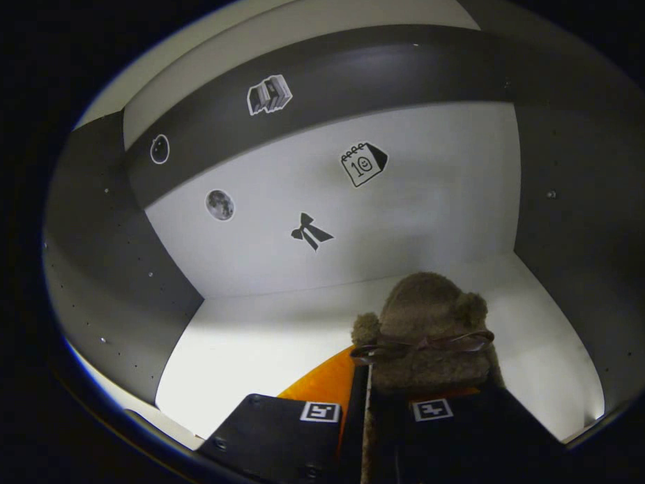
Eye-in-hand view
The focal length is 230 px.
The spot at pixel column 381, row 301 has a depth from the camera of 234 mm.
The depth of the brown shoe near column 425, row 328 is 103 mm.
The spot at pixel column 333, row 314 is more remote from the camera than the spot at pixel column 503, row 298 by 78 mm.
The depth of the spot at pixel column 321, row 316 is 244 mm.
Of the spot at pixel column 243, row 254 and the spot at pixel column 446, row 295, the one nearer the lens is the spot at pixel column 446, row 295.
